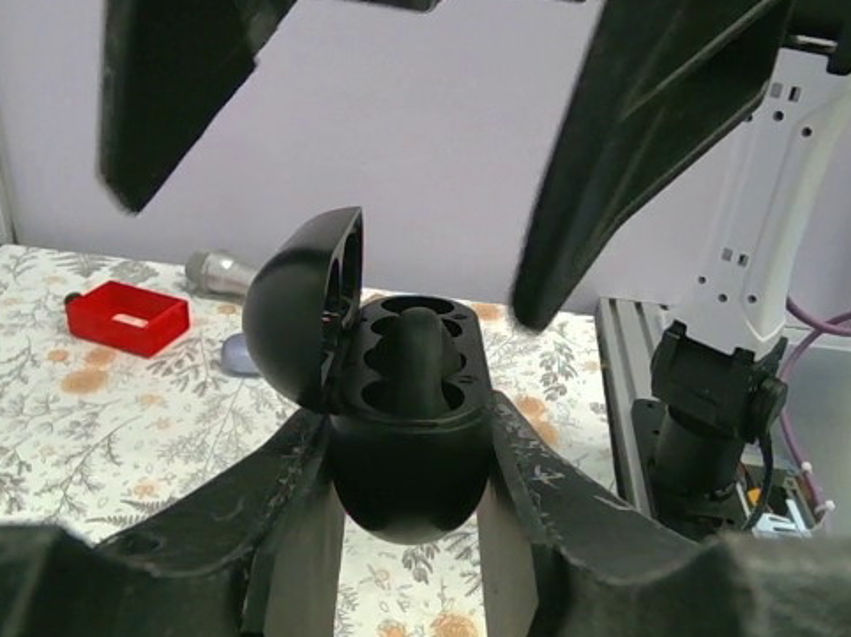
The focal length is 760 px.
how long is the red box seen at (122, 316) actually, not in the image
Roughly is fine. 11 cm
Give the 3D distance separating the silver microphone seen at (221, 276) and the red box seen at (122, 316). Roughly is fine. 11 cm
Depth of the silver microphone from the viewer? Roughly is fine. 81 cm
